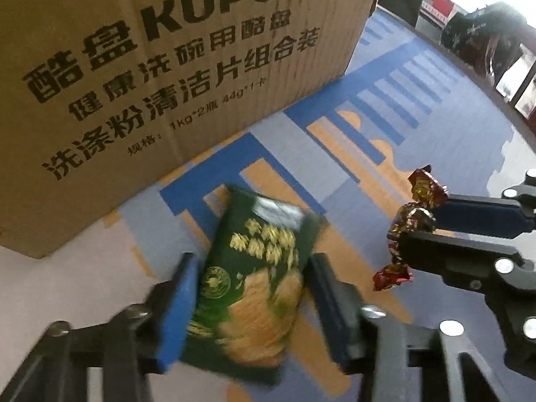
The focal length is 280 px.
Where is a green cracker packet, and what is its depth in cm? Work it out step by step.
Location: (257, 280)
Edges: (200, 271), (300, 302)
Span in the image = sqrt((300 - 200)^2 + (302 - 271)^2) = 105 px
Real span ≈ 4.5 cm
Distance = focal length * real span / span in the image = 280 * 4.5 / 105 = 12.0 cm
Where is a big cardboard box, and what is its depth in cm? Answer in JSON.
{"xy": [132, 33], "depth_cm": 6.4}
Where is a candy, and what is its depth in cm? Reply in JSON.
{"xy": [414, 221], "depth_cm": 10.5}
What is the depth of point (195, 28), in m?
0.077
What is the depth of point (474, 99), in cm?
18.1
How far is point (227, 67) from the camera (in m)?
0.103
